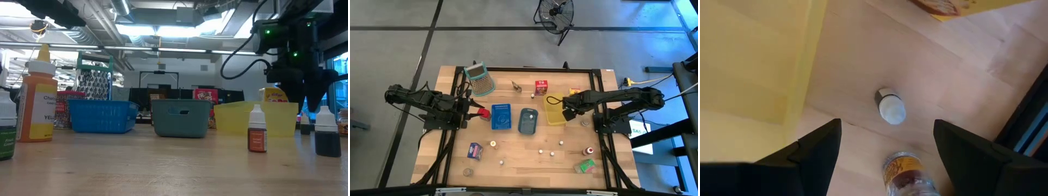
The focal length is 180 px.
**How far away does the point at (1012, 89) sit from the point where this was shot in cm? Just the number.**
17.1

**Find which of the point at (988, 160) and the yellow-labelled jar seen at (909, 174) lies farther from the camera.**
yellow-labelled jar seen at (909, 174)

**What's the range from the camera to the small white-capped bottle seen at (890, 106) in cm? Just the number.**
11.7

